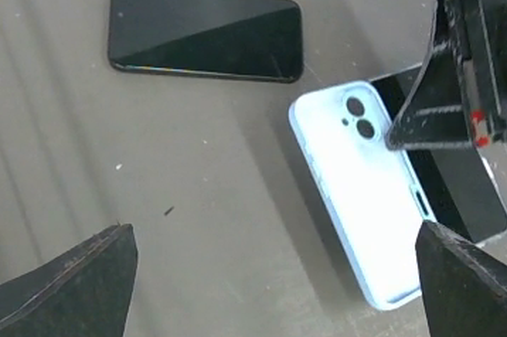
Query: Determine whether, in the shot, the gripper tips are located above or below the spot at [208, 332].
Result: In the shot, the gripper tips are above the spot at [208, 332].
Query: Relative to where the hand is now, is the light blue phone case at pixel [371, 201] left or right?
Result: From what I can see, right.
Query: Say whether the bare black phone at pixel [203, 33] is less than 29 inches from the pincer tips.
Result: Yes
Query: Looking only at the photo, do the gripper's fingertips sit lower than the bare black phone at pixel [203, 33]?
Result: Yes.
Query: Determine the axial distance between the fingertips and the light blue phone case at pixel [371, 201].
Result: I'd say 14.7 centimeters.
